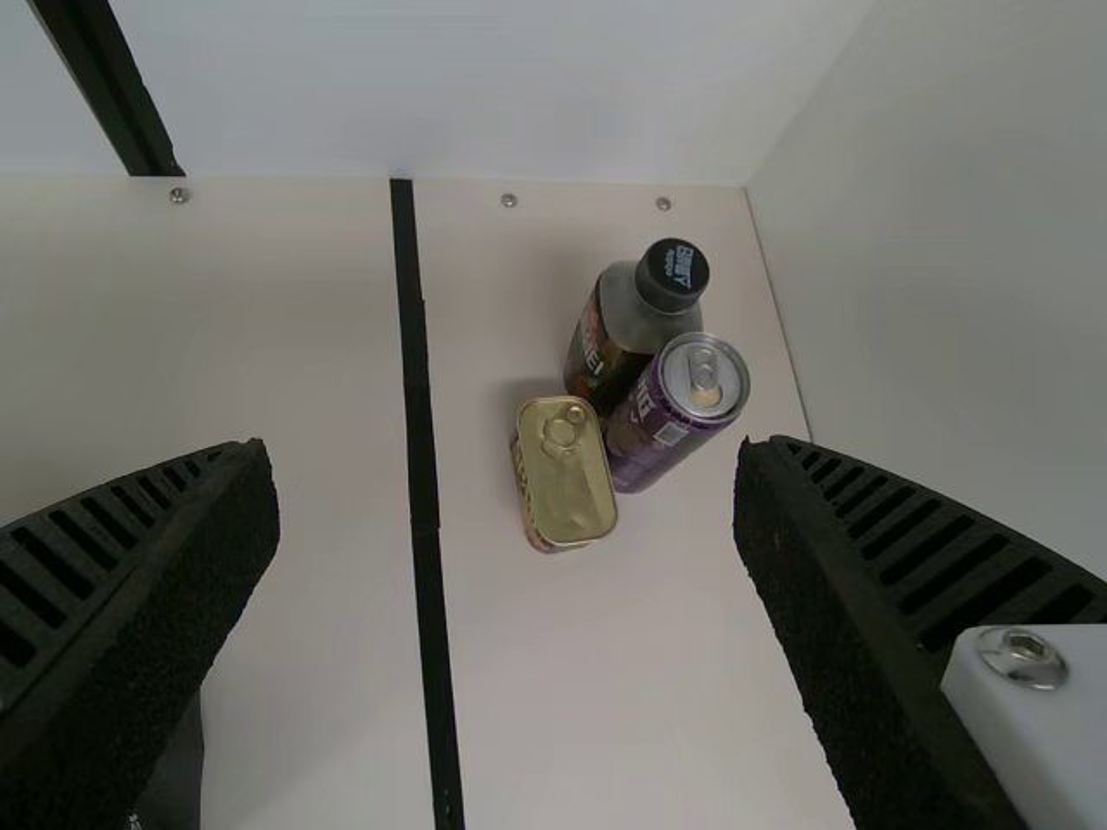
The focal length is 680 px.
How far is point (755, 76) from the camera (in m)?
0.51
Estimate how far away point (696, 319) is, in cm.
41.4
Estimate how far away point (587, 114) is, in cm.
52.5
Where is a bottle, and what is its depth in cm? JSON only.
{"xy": [644, 303], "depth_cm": 39.3}
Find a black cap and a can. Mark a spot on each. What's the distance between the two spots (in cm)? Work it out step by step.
Black cap: at (670, 277), depth ≈ 37.8 cm
Can: at (689, 396), depth ≈ 37.0 cm
Difference across the image ≈ 6.7 cm
Depth difference = 37.8 − 37.0 = 0.8 cm
Distance = √(difference across the image² + depth difference²) = √(6.7² + 0.8²) = 6.7 cm
